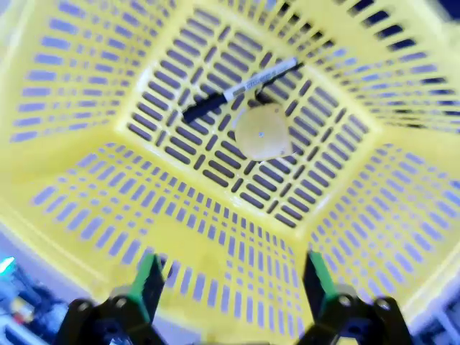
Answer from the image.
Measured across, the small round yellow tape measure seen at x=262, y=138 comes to 6 cm.
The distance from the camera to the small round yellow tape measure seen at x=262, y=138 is 27 cm.
